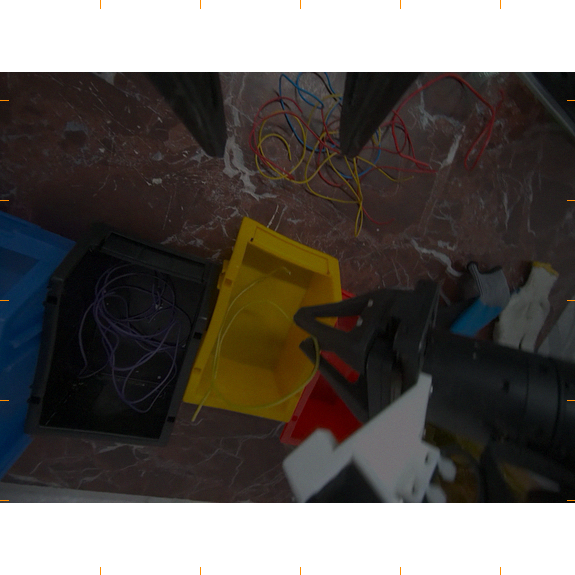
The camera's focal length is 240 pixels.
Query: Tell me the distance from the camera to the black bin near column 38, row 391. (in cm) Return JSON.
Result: {"estimate_cm": 20.7}
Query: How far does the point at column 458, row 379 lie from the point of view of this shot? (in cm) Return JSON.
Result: {"estimate_cm": 13.7}
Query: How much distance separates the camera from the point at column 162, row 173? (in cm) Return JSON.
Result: {"estimate_cm": 25.0}
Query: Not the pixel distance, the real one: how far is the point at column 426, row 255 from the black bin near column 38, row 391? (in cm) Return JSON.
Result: {"estimate_cm": 46.1}
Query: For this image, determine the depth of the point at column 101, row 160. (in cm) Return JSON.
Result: {"estimate_cm": 23.5}
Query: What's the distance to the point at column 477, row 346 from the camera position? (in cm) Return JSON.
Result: {"estimate_cm": 14.4}
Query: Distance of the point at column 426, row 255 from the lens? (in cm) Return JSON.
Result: {"estimate_cm": 35.6}
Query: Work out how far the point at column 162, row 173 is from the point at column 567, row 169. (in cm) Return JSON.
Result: {"estimate_cm": 57.6}
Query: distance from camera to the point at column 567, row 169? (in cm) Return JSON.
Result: {"estimate_cm": 37.4}
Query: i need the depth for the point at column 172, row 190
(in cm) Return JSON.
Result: {"estimate_cm": 25.6}
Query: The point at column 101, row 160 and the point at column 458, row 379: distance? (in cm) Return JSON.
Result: {"estimate_cm": 33.8}
